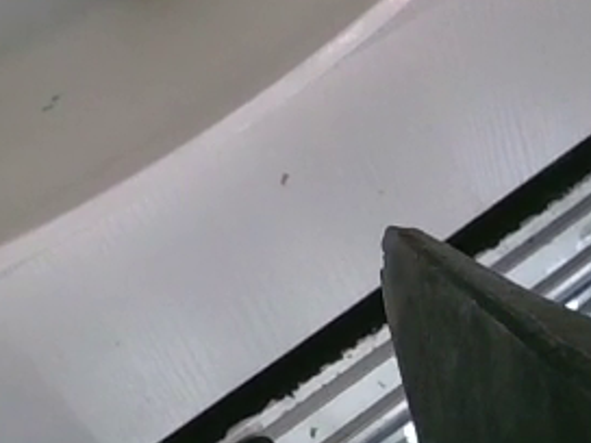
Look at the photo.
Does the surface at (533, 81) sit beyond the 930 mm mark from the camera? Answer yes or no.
no
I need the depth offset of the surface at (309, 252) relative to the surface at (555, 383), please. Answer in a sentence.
The depth of the surface at (309, 252) exceeds that of the surface at (555, 383) by 284 mm.
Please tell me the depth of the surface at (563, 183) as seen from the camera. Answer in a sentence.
By my estimate, the surface at (563, 183) is 453 mm from the camera.
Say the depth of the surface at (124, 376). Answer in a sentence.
By my estimate, the surface at (124, 376) is 353 mm from the camera.
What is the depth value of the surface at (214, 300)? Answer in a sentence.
The camera is separated from the surface at (214, 300) by 363 mm.
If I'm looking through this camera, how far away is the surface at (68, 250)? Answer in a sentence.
The surface at (68, 250) has a depth from the camera of 317 mm.
